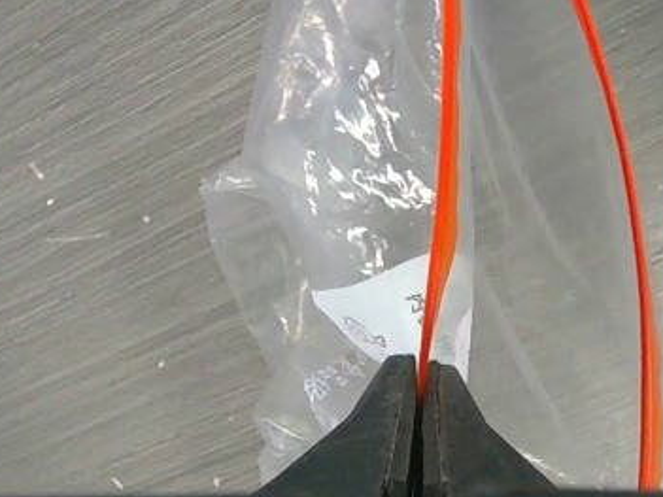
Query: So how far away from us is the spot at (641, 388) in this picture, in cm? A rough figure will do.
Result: 31
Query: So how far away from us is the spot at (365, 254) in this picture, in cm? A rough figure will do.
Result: 28
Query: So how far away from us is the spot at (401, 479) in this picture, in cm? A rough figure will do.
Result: 9
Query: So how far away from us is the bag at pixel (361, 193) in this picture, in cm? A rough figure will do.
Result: 28
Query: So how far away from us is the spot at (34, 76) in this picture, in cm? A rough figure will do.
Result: 40
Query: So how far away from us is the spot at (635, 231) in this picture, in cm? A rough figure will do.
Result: 30
